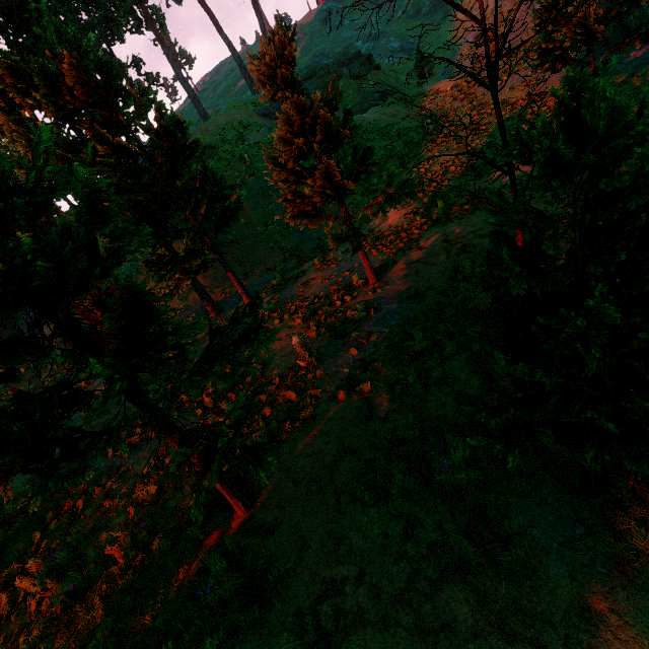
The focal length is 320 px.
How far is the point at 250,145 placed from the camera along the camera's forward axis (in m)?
19.2

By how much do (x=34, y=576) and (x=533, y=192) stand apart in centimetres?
801

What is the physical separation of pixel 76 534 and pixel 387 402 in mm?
5784

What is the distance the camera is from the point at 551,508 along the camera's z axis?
3.33 meters

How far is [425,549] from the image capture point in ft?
11.5

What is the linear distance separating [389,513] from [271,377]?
4.09 meters

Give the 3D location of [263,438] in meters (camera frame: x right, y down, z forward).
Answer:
(-1.04, 1.93, 5.48)

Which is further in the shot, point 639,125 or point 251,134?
point 251,134

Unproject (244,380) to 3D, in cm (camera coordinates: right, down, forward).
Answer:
(-189, 134, 772)

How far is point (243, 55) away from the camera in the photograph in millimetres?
65000

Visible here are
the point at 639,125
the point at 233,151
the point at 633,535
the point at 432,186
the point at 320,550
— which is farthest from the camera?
the point at 233,151

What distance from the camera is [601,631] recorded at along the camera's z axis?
8.45 feet

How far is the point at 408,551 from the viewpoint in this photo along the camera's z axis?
11.5 ft

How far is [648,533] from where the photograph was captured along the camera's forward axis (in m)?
2.86

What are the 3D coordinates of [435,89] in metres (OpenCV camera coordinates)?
(6.94, -14.67, 20.28)

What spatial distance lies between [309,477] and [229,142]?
3093 cm

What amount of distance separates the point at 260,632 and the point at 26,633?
3705mm

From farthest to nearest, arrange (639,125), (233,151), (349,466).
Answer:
(233,151) → (349,466) → (639,125)

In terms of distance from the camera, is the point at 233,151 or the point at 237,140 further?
the point at 237,140

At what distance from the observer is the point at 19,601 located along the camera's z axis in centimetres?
491

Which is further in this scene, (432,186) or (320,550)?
(432,186)

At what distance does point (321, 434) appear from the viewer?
17.3ft

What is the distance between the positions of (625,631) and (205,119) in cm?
4121
